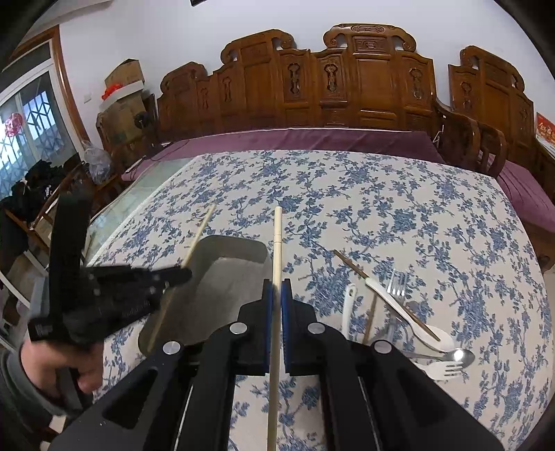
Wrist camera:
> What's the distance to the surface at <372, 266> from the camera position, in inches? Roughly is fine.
around 11 in
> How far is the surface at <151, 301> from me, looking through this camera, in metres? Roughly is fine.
around 0.14 m
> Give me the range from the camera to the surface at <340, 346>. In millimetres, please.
around 68 mm
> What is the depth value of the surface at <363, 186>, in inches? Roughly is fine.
around 17 in
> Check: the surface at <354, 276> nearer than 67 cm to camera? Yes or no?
yes
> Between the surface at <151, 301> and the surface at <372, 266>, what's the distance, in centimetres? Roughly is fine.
around 28 cm
